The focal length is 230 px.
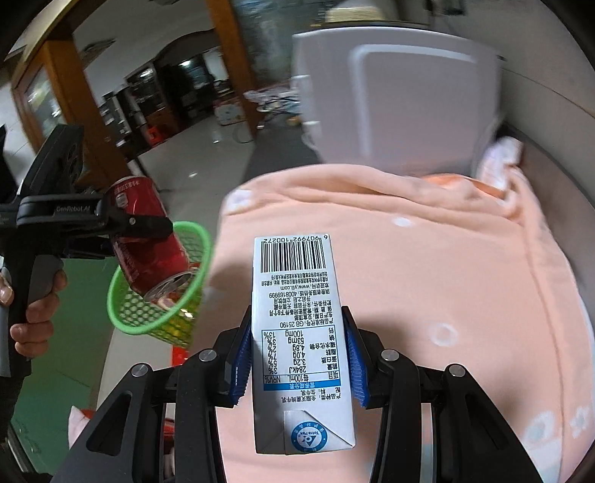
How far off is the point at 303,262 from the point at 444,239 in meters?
0.230

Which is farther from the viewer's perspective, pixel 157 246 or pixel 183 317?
pixel 183 317

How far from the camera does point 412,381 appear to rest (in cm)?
5.9

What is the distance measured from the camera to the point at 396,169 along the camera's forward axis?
320 millimetres

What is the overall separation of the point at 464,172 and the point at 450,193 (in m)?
0.097

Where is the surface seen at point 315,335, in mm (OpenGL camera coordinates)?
(8, -40, -93)

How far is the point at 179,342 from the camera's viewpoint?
0.375 m

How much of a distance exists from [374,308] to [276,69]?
1121mm

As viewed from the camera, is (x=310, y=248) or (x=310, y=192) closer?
(x=310, y=248)

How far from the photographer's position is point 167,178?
8.682 feet

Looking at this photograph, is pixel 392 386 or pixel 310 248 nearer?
pixel 392 386

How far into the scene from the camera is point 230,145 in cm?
284.8

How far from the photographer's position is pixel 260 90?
0.858m

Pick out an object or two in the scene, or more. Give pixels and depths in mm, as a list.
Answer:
- green perforated plastic basket (144, 315): 443 mm
- white rectangular milk carton (297, 337): 93 mm
- red aluminium drink can (153, 253): 165 mm
- white rounded appliance (392, 101): 244 mm
- peach-coloured cloth (430, 280): 225 mm

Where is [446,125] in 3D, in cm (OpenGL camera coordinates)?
(21.1, 17.0, -25.4)

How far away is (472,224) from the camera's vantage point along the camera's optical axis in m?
0.247

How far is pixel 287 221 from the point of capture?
332mm

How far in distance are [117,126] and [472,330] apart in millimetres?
5623
